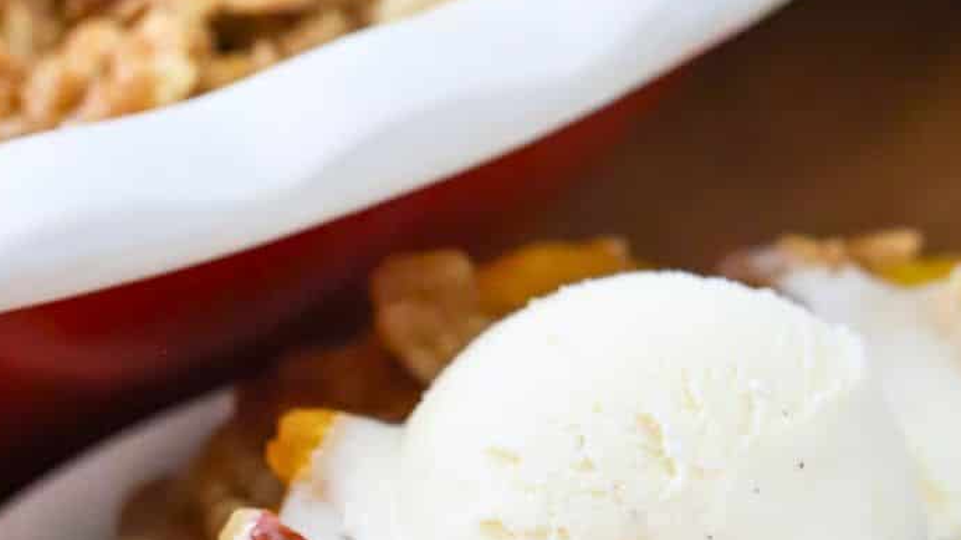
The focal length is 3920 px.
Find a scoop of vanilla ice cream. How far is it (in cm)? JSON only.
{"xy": [663, 466], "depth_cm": 39.4}
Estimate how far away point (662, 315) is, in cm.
40.2
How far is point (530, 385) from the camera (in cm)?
39.7
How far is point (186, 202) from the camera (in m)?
0.406
